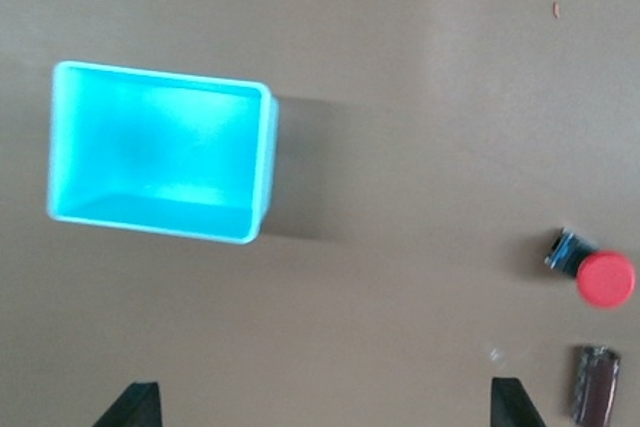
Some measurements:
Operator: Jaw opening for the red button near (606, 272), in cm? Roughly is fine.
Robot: 4 centimetres
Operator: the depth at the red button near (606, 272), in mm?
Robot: 364 millimetres
